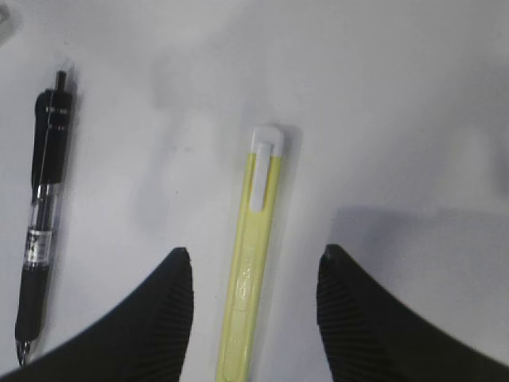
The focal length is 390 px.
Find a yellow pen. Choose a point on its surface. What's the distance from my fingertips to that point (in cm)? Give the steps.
Where the fingertips would meet: at (252, 257), depth ≈ 12.1 cm
Yellow pen: at (264, 158), depth ≈ 16.9 cm
Forward = object depth - fingertip depth = 16.9 - 12.1 = 4.8 cm
Right of the fingertips ≈ 0.5 cm
Down from the fingertips ≈ -3.3 cm
Distance = √(forward² + right² + down²) = √(4.8² + 0.5² + (-3.3)²) = 5.8 cm
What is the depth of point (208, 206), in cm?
18.4
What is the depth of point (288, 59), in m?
0.169
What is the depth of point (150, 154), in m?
0.185
